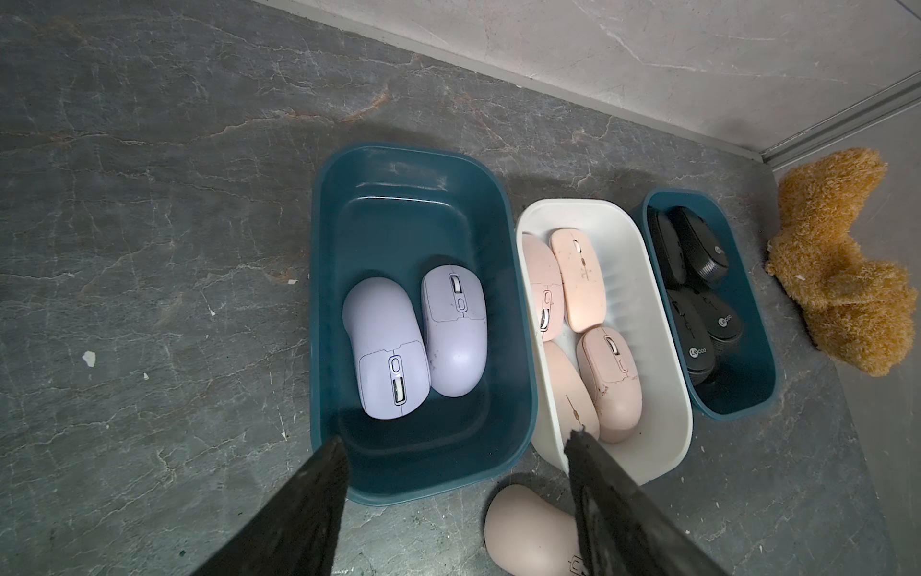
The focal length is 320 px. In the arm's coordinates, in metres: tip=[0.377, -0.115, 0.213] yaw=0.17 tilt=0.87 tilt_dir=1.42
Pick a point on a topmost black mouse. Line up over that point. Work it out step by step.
Topmost black mouse: pixel (705, 255)
Where the gripper would land: (375, 420)
Gap right in the image ≈ 0.362 m
Gap up in the image ≈ 0.166 m
Image right, in the arm's axes = (cos(yaw), sin(yaw)) = (cos(0.17), sin(0.17)) = (0.986, 0.169)
Image up, in the arm's axes = (-sin(yaw), cos(yaw)) = (-0.169, 0.986)
Move = gap right * image right + gap up * image up = 0.362 * (0.986, 0.169) + 0.166 * (-0.169, 0.986) = (0.329, 0.225) m
Target = tip + move = (0.377, -0.115) + (0.329, 0.225) = (0.706, 0.110) m
Length of the move = sqrt(0.329^2 + 0.225^2) = 0.399 m
Lined up before moving (within 0.02 m)? 0.399 >= 0.02, so no
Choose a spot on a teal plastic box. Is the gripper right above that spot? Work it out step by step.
Teal plastic box: pixel (410, 209)
Where the gripper would land: (375, 420)
Gap right in the image ≈ 0.018 m
Gap up in the image ≈ 0.185 m
Image right, in the arm's axes = (cos(yaw), sin(yaw)) = (cos(0.17), sin(0.17)) = (0.986, 0.169)
Image up, in the arm's axes = (-sin(yaw), cos(yaw)) = (-0.169, 0.986)
Move = gap right * image right + gap up * image up = 0.018 * (0.986, 0.169) + 0.185 * (-0.169, 0.986) = (-0.014, 0.185) m
Target = tip + move = (0.377, -0.115) + (-0.014, 0.185) = (0.363, 0.070) m
Length of the move = sqrt((-0.014)^2 + 0.185^2) = 0.186 m
Lined up (within 0.02 m)? 0.186 >= 0.02, so no
